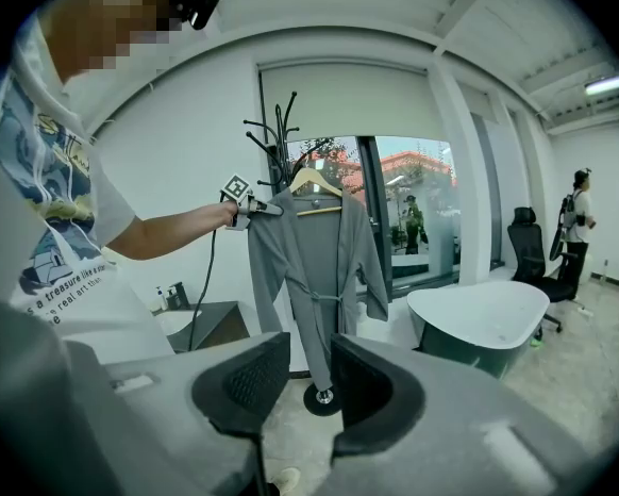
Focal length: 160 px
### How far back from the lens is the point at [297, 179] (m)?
Close to 0.521 m.

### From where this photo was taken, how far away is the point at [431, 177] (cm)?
It's 114.2 cm away.

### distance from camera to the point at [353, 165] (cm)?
113.0 cm or so.

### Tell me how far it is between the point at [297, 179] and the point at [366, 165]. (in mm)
roughly 829 mm

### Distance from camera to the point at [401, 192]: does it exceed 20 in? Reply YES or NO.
YES

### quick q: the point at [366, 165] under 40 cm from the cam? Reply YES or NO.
NO

